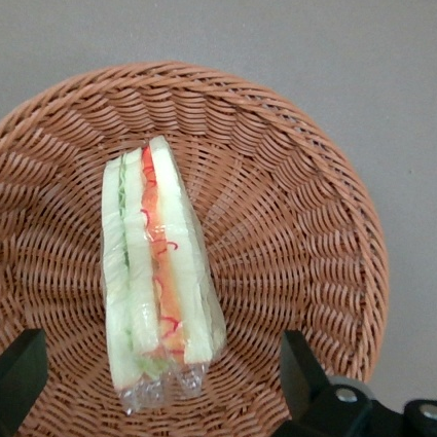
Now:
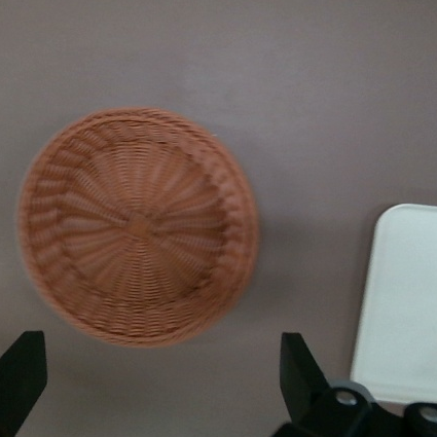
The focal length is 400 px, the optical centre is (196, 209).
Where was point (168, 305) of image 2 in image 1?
[162, 426]
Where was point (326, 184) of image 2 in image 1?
out of view
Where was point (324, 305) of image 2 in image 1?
out of view
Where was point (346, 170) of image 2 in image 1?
out of view
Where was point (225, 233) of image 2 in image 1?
hidden
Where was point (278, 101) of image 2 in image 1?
out of view
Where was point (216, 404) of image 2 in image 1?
out of view
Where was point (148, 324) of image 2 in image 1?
out of view
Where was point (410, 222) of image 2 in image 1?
out of view
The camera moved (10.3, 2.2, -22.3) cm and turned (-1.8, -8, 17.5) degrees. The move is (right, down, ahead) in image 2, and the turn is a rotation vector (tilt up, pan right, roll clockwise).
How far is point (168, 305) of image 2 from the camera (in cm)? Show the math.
Match in image 1: (162, 426)
Lens distortion: small
Corrected for the turn = (162, 426) rotated by (1.8, 8, -17.5) degrees = (282, 404)
Disparity in x = 282 - 168 = 114 px
Pixels from centre = 282 - 196 = 86 px
Depth = (focal length × move right - pixels from centre × move ahead) / disparity = (400 × 10.3 - 86 × (-22.3)) / 114 = (4120 - (-1917.8)) / 114 = 6037.8 / 114 = 53.0 cm
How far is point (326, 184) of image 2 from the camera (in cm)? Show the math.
Match in image 1: out of view, so can't triangulate
Depth ≈ 50.3 cm
